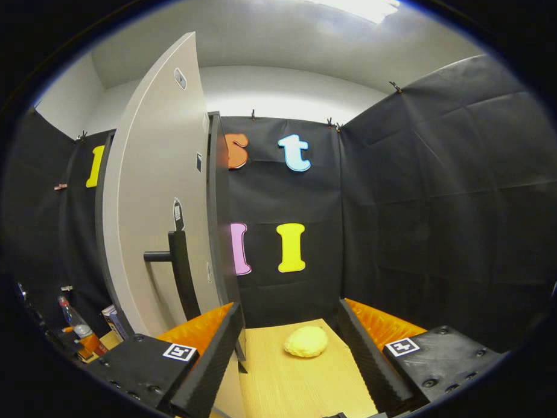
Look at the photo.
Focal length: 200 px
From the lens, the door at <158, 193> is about 8 inches away.
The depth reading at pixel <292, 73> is 63 inches.
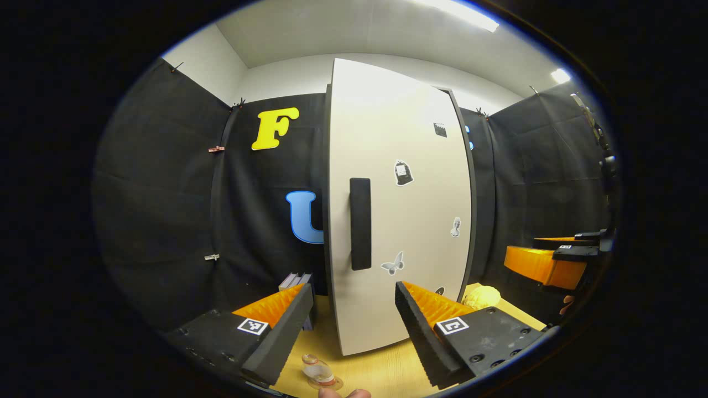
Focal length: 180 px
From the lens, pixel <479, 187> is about 41 inches away.
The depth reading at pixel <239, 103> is 35 inches.
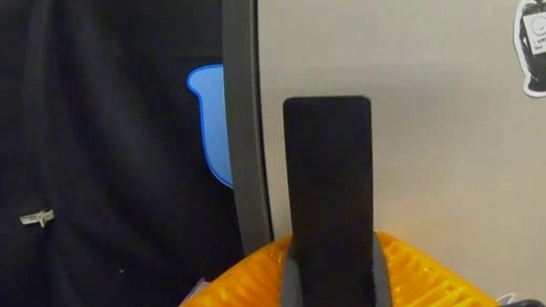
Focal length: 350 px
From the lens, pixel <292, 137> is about 4 inches away.
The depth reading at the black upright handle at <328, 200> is 5 inches.
